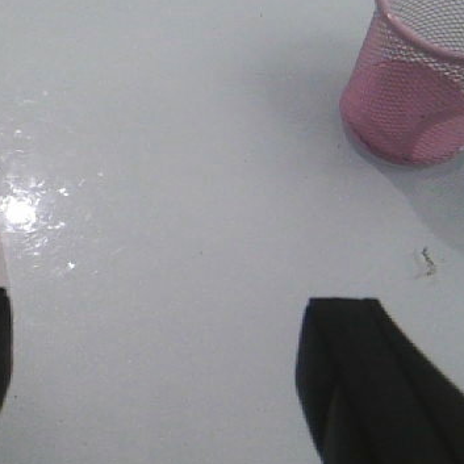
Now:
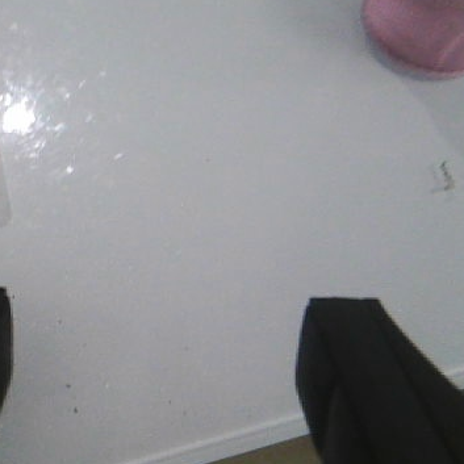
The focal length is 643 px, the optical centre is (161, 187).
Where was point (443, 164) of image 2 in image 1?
[425, 250]
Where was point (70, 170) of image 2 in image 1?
[71, 266]
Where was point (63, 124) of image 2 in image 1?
[64, 222]
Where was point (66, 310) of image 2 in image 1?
[68, 406]
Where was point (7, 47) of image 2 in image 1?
[10, 153]
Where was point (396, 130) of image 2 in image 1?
[380, 218]
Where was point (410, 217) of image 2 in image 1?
[399, 302]
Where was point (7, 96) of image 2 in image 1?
[11, 198]
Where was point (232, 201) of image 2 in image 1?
[226, 292]
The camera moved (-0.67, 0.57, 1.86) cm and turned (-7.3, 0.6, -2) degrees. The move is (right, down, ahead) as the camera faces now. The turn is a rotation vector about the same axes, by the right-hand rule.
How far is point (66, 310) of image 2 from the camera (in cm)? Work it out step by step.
Match in image 1: (68, 406)
Lens distortion: small
With the camera's turn undone = (68, 406) rotated by (7.3, -0.6, 2) degrees = (58, 315)
Disparity in x = 58 - 66 = -8 px, too small to triangulate
Estimated depth ≈ 31.6 cm
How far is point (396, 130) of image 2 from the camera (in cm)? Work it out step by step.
Match in image 1: (380, 218)
Lens distortion: small
With the camera's turn undone = (380, 218) rotated by (7.3, -0.6, 2) degrees = (373, 144)
Disparity in x = 373 - 396 = -23 px
Pixels from centre = 373 - 161 = 212 px
Depth = (focal length * move right - pixels from centre * move ahead) / disparity = (643 * (-0.67) - 212 * 1.86) / (-23) = (-430.81 - 394.32) / (-23) = -825.13 / (-23) = 35.9 cm
